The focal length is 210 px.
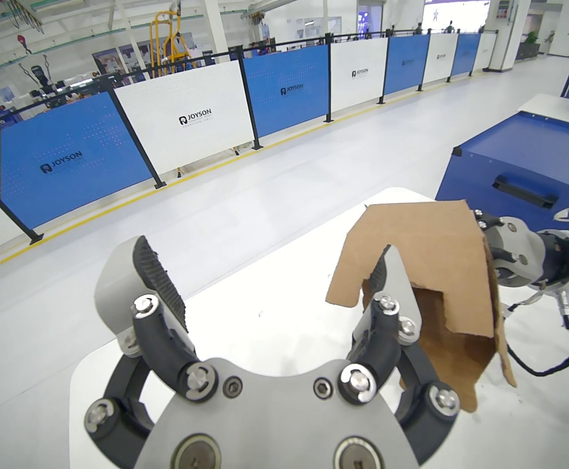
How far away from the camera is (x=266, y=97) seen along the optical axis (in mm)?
2779

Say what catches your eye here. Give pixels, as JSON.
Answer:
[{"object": "carton", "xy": [427, 266]}]

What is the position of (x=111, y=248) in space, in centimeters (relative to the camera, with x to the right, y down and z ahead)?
(-144.3, 8.0, 181.0)

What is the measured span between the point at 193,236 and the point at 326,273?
1.505 meters

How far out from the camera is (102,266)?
65.41 inches

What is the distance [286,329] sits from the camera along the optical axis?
16.03 inches

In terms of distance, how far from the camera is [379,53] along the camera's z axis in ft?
10.682

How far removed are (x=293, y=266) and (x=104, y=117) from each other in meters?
2.622

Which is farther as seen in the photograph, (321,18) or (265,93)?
(321,18)

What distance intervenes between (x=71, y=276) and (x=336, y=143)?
3.099m

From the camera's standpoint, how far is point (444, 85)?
14.576 ft

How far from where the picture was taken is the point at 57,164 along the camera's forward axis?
6.410ft

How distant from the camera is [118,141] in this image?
216.0 centimetres

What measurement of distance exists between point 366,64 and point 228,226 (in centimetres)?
356.8

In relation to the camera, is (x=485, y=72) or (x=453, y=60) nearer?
(x=453, y=60)

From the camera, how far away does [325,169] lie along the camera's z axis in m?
2.270

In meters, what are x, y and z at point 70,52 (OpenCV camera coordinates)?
(-4.291, -3.897, 3.887)

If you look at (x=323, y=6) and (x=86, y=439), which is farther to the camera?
(x=323, y=6)
